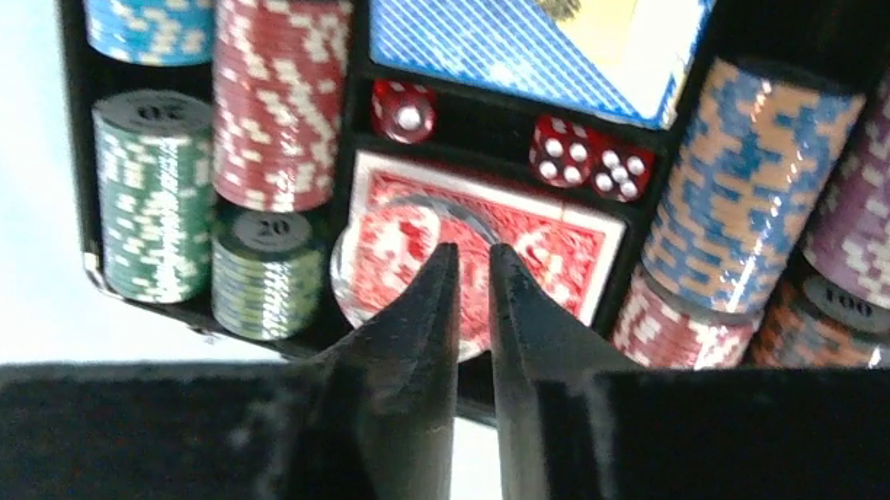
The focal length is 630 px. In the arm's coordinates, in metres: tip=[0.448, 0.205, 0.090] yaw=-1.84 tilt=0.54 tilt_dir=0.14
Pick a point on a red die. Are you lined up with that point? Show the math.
Red die: pixel (403, 101)
Going straight down, the gripper lands at: (518, 164)
Offset right in the picture ≈ -0.035 m
Offset up in the picture ≈ 0.022 m
Picture right, in the arm's axes = (cos(yaw), sin(yaw)) = (cos(-1.84), sin(-1.84)) = (-0.266, -0.964)
Picture up, in the arm's axes = (-sin(yaw), cos(yaw)) = (0.964, -0.266)
Move = offset right × picture right + offset up × picture up = -0.035 × (-0.266, -0.964) + 0.022 × (0.964, -0.266) = (0.031, 0.028) m
Target = tip + move = (0.448, 0.205) + (0.031, 0.028) = (0.479, 0.233) m
Length of the move = √(0.031² + 0.028²) = 0.042 m
Lined up (within 0.02 m)? 0.042 ≥ 0.02, so no
